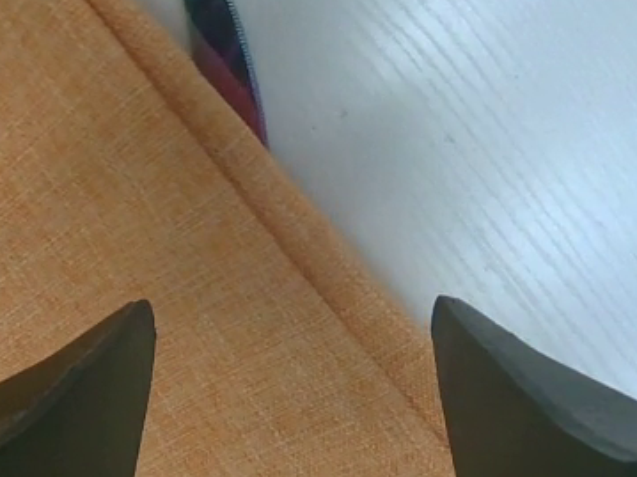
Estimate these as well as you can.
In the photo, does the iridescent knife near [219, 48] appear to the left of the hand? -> Yes
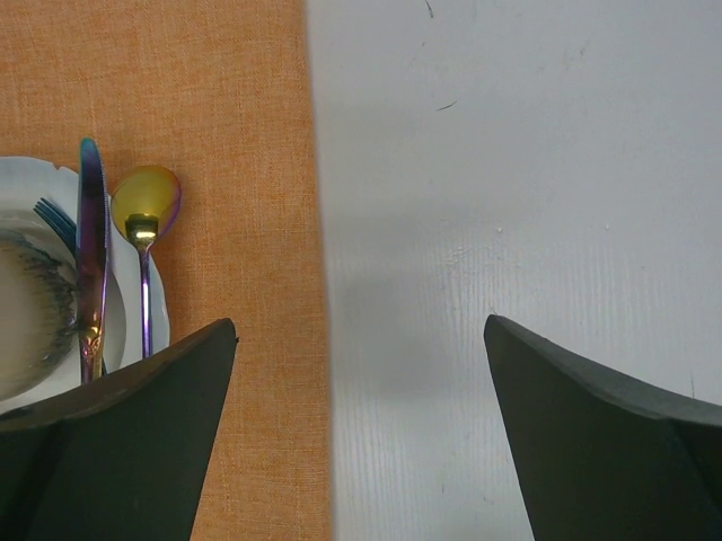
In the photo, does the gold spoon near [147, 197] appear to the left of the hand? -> Yes
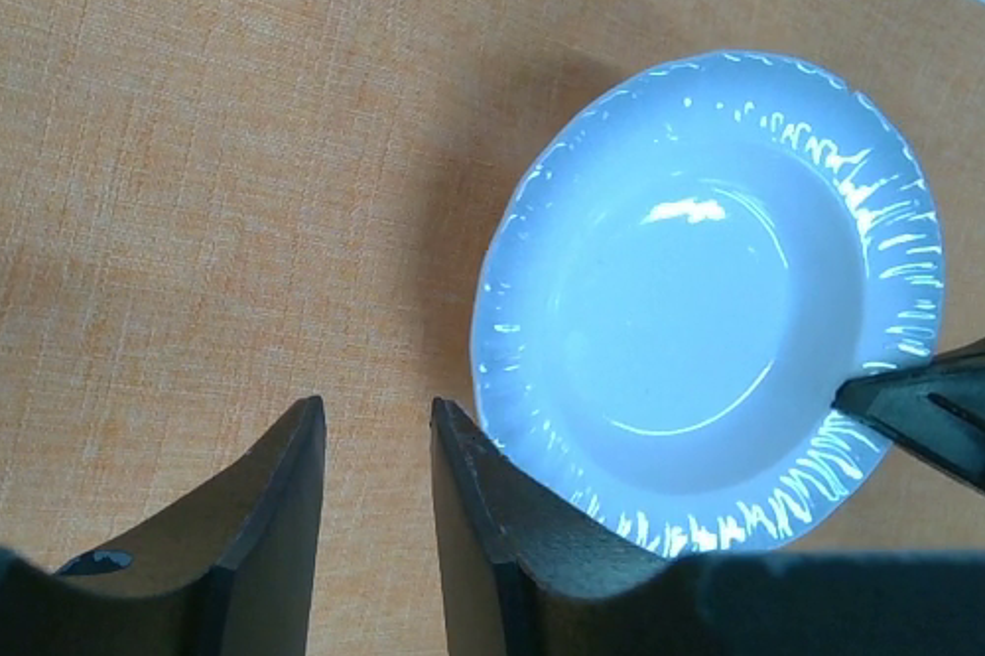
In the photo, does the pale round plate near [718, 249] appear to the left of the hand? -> No
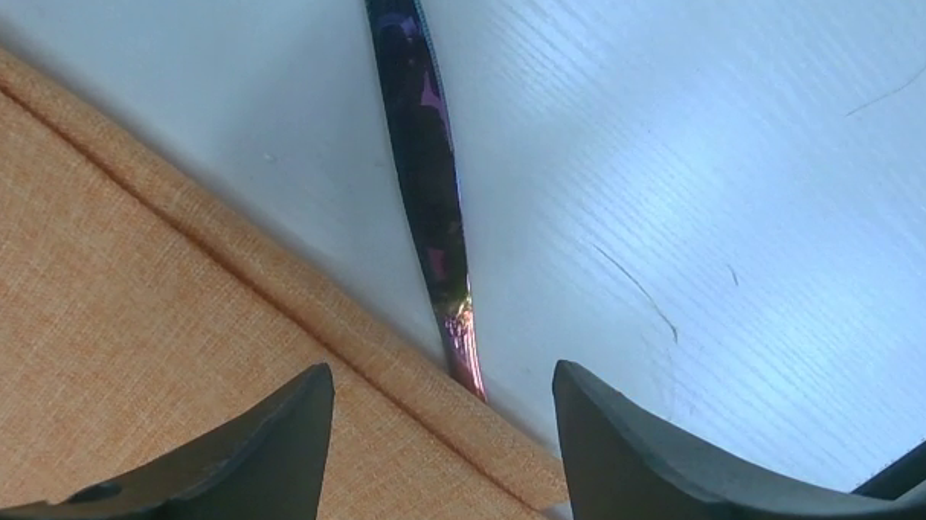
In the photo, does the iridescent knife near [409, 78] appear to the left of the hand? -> Yes
